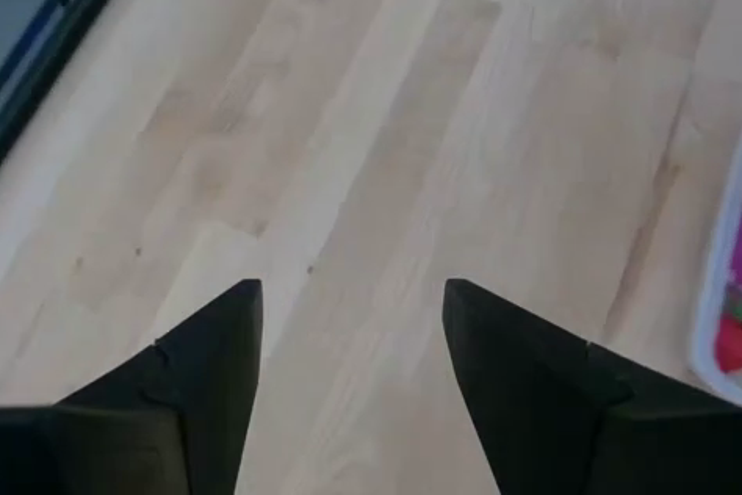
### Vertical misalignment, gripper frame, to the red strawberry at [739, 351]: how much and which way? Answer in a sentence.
The gripper's vertical error to the red strawberry at [739, 351], expressed in its own frame, is 4.6 inches down.

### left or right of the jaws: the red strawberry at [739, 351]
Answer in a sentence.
To line up with the red strawberry at [739, 351], the gripper must shift right.

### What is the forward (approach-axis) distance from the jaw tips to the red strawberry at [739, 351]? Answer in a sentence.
The axial distance from the jaws to the red strawberry at [739, 351] is 6.0 inches.

